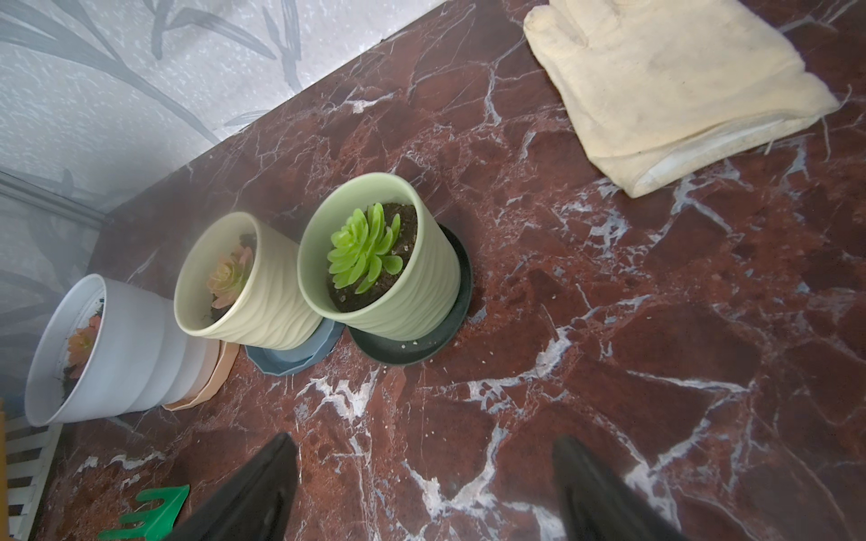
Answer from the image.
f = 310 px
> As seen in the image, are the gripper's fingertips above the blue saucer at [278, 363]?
no
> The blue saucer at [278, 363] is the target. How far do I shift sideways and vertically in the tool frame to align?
15.2 cm to the left, then 13.3 cm down
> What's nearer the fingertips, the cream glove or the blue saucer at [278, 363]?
the blue saucer
